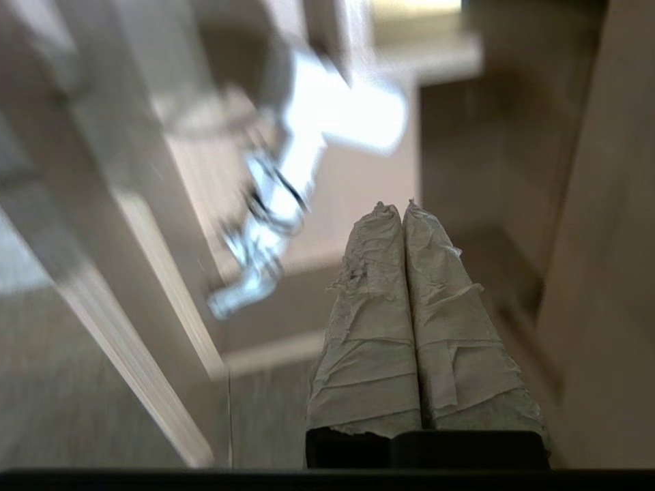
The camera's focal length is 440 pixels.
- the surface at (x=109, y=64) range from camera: 36.5 centimetres
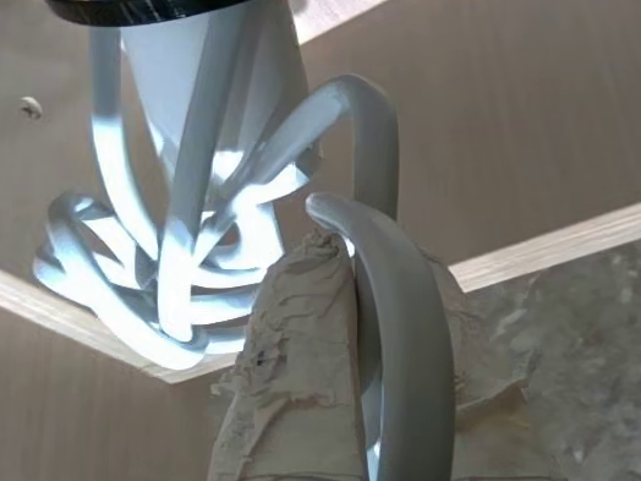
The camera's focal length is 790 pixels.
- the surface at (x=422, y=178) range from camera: 26.9 centimetres
